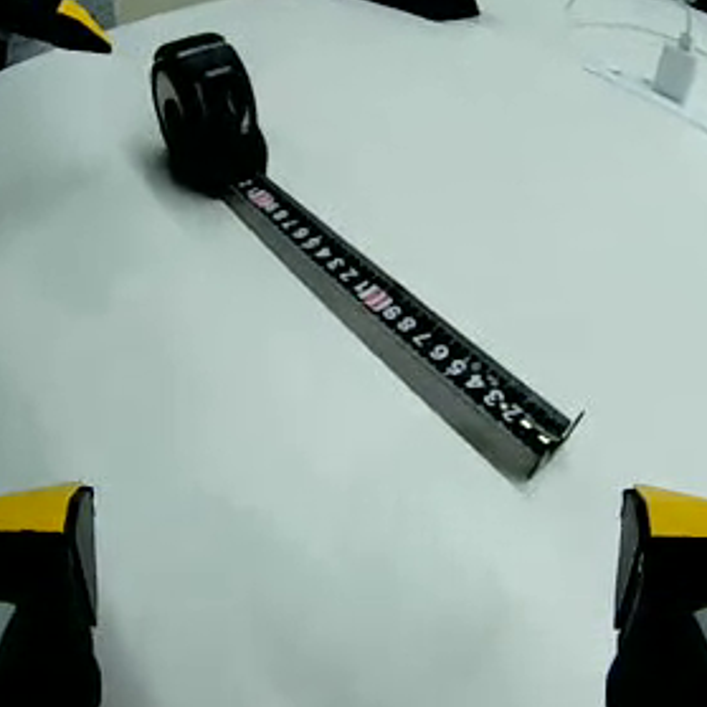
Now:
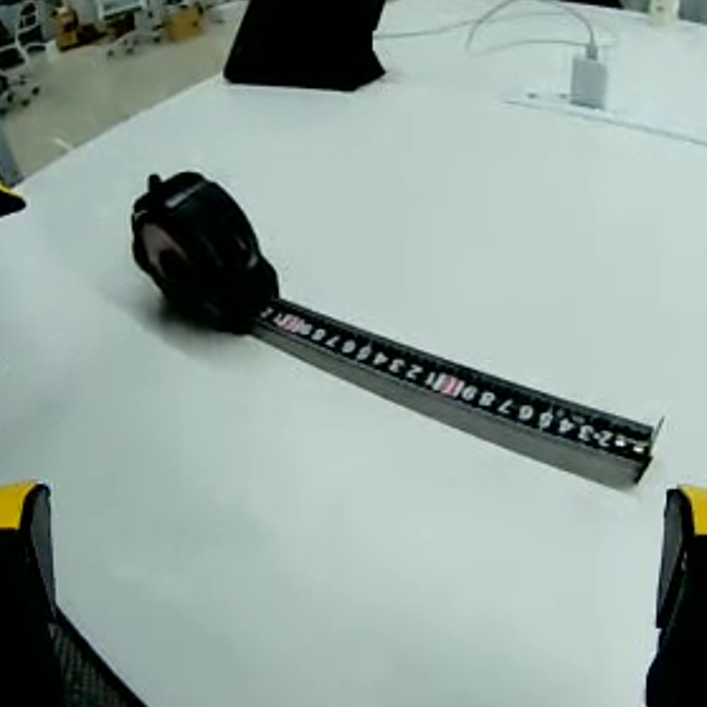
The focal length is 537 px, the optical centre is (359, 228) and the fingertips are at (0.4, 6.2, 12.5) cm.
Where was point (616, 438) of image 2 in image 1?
[525, 417]
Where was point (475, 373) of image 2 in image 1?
[406, 295]
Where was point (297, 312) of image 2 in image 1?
[271, 190]
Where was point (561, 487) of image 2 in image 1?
[448, 447]
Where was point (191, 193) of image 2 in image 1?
[204, 50]
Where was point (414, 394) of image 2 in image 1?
[340, 297]
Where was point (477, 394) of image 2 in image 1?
[399, 316]
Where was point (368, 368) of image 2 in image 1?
[308, 259]
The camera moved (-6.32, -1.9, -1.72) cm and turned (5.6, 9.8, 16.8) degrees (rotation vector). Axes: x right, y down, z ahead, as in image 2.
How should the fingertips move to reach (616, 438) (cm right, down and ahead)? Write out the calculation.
Match in image 1: (525, 417)
Lens distortion: too large to triangulate
Depth by eye: about 20.4 cm
Right of the camera: about 11.3 cm
Down from the camera: about 9.2 cm
Offset = (right, down, depth) - fingertips = (11.3, 9.2, 20.4) - (0.4, 6.2, 12.5) = (10.9, 3.0, 7.9) cm
Is that point where the fingertips would close? no
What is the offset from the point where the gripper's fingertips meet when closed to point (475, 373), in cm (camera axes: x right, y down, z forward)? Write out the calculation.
Match in image 1: (406, 295)
Lens distortion: small
Without the rotation = (406, 295) rotated by (-5.6, -9.8, -16.8) degrees = (341, 345)
Disparity in x = 341 - 475 = -134 px
Pixels from centre = 341 - 359 = -18 px
Depth = (focal length * move right - pixels from centre * move ahead) / disparity = (537 * (-6.32) - (-18) * (-1.72)) / (-134) = (-3393.84 - 30.96) / (-134) = -3424.8 / (-134) = 25.6 cm
Right of the camera: about 5.7 cm
Down from the camera: about 7.2 cm
Offset = (right, down, depth) - fingertips = (5.7, 7.2, 25.6) - (0.4, 6.2, 12.5) = (5.3, 1.0, 13.1) cm
Is that point where the fingertips would close? no
